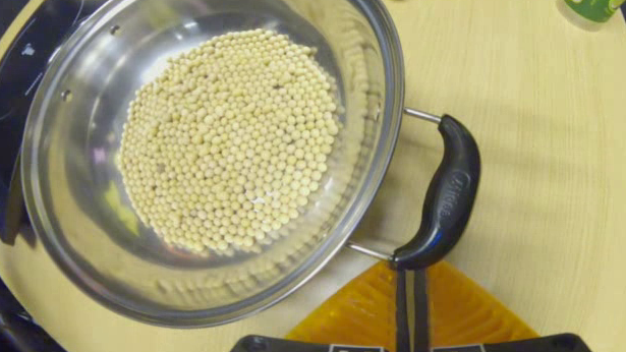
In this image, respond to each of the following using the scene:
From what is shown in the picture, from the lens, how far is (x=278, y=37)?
0.770 feet

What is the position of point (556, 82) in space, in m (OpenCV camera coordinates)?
(0.195, -0.083, 0.202)

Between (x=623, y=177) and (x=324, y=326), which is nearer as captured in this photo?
(x=324, y=326)

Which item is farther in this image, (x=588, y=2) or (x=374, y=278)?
(x=588, y=2)

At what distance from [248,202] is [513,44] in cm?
25.6

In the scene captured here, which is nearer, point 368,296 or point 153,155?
point 368,296

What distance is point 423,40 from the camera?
0.237 m

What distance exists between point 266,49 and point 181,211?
0.485ft

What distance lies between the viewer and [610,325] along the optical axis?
0.456ft

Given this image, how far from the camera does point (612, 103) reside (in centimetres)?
18.5

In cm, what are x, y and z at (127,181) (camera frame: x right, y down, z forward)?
(-14.8, 1.1, 22.9)

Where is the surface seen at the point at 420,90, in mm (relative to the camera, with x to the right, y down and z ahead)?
(78, -72, 223)

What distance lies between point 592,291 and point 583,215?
0.066m

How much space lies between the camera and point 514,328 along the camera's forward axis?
0.256ft

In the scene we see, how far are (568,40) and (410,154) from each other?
21.0 centimetres

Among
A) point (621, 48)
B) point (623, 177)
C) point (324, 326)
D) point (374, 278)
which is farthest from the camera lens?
point (621, 48)

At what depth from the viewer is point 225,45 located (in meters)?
0.244

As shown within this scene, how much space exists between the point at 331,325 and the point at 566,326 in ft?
0.576

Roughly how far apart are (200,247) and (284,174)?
3.12 inches

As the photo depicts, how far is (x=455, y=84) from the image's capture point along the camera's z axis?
21.9 centimetres

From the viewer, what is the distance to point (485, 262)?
0.177m

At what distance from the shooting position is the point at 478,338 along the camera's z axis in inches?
3.06

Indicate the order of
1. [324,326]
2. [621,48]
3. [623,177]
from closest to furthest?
[324,326], [623,177], [621,48]
